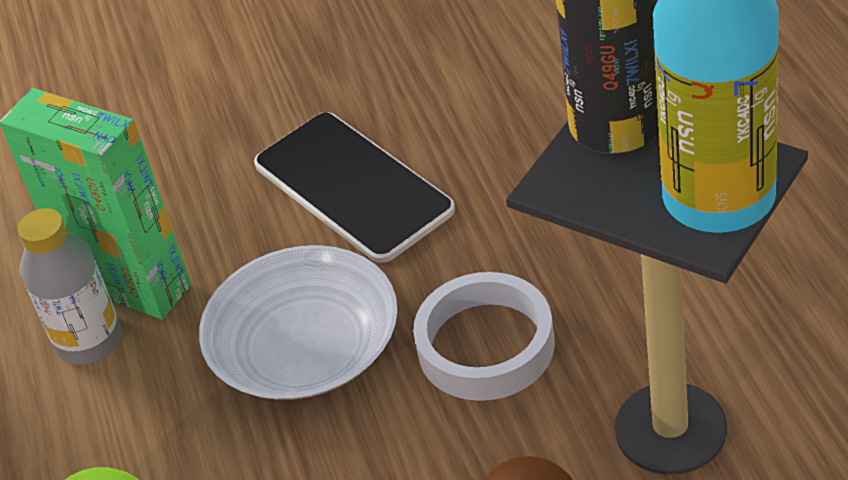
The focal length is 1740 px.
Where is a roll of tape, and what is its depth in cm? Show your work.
Pixel: (489, 376)
Endpoints: (417, 349), (551, 323)
Span in the image = √((551 - 417)² + (349 - 323)²) = 136 px
Physical span ≈ 9.1 cm
Depth = focal length · physical span / span in the image = 1740 · 9.1 / 136 = 116.4 cm
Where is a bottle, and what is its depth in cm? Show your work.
Pixel: (67, 289)
Endpoints: (32, 300), (99, 271)
Span in the image = √((99 - 32)² + (300 - 271)²) = 73 px
Physical span ≈ 5.0 cm
Depth = focal length · physical span / span in the image = 1740 · 5.0 / 73 = 119.2 cm
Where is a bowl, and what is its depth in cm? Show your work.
Pixel: (298, 322)
Endpoints: (201, 350), (394, 295)
Span in the image = √((394 - 201)² + (350 - 295)²) = 201 px
Physical span ≈ 13.7 cm
Depth = focal length · physical span / span in the image = 1740 · 13.7 / 201 = 118.6 cm
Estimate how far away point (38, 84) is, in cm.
145.7
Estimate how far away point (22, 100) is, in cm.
118.3
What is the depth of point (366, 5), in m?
1.470
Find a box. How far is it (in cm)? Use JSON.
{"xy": [100, 194], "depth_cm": 117.1}
